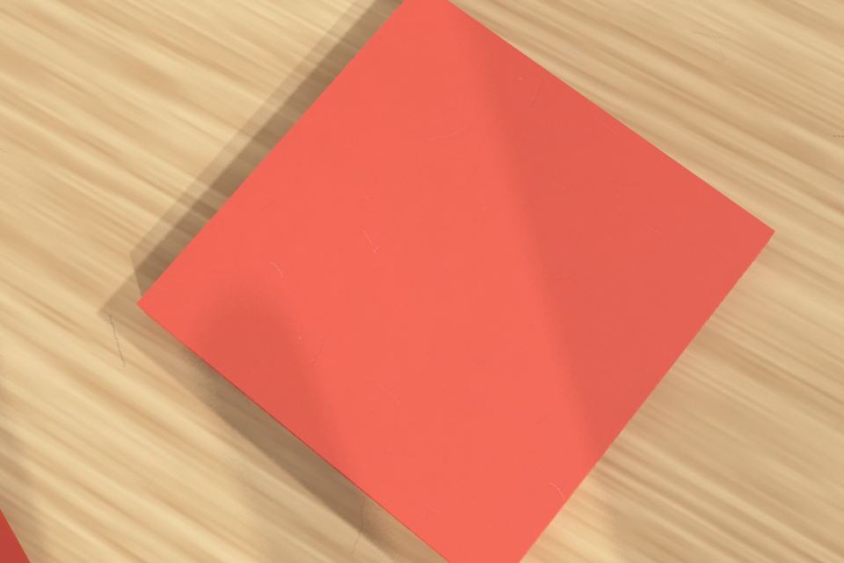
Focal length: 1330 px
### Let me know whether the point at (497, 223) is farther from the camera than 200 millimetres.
yes

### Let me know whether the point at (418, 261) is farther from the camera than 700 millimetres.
no

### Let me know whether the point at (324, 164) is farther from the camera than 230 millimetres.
yes

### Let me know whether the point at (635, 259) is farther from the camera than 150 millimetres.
yes

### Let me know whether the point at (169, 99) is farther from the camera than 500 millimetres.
no

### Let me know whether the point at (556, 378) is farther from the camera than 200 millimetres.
yes

